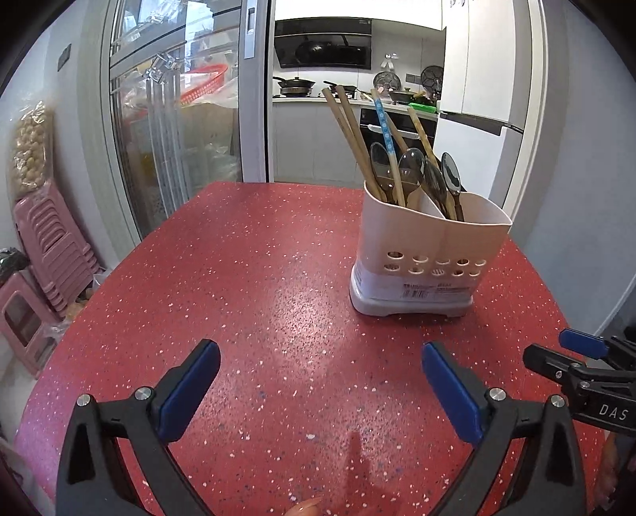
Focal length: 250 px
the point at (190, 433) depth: 15.2 cm
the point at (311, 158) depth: 189.5 cm
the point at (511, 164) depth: 46.8 cm
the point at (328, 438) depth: 16.3 cm
